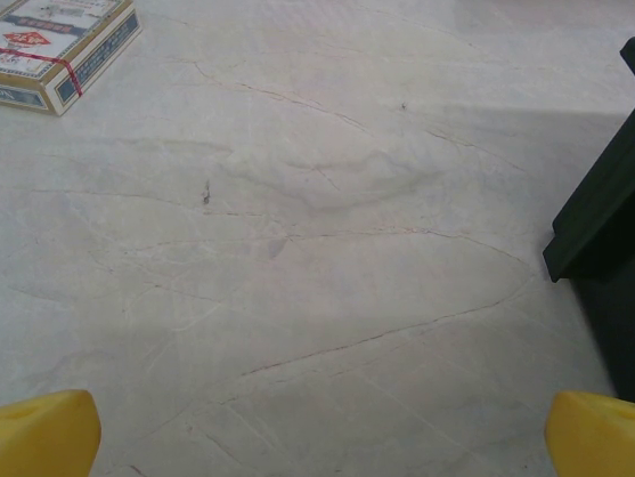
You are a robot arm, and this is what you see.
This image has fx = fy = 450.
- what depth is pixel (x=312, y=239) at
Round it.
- 18 centimeters.
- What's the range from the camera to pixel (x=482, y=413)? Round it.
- 14 centimeters.
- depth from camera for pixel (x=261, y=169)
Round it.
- 21 centimeters.
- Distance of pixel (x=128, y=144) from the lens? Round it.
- 21 centimeters.
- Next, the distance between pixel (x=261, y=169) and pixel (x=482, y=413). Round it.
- 13 centimeters.
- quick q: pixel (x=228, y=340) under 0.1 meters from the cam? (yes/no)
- No.
